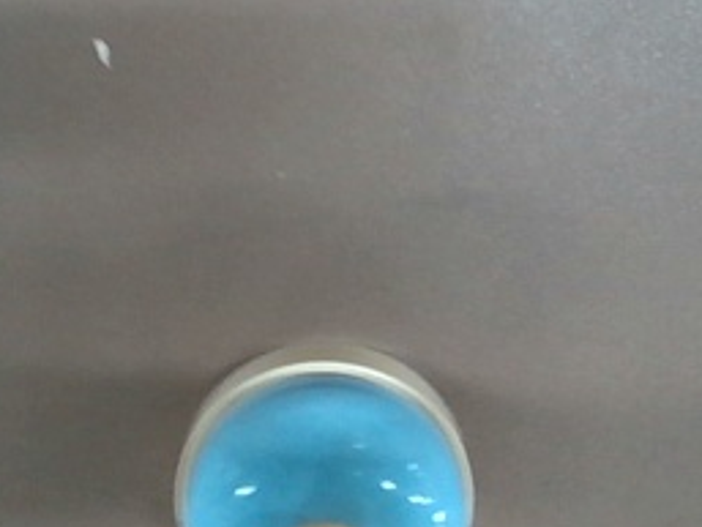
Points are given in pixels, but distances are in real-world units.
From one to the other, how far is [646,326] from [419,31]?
8.0 centimetres

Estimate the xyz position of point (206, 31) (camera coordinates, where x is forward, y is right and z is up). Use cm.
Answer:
(21.7, -3.0, 4.8)

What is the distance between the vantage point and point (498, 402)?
0.237 meters

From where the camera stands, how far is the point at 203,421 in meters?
0.230

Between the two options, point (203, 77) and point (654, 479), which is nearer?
point (203, 77)

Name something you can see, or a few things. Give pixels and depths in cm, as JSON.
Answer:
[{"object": "blue bell", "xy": [320, 501], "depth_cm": 20.2}]

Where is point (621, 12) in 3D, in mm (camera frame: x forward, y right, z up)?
(218, 55, 52)

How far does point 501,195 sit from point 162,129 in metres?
0.073

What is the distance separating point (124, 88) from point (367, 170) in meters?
0.054

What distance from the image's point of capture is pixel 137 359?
233mm

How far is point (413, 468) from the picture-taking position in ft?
0.682

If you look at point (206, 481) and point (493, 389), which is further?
point (493, 389)

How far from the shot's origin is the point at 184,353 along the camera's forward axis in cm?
23.3

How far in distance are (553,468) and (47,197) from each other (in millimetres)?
126

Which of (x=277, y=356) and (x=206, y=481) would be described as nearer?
(x=206, y=481)

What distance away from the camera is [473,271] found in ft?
0.754

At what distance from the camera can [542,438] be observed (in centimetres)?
23.9

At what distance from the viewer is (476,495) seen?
241 millimetres
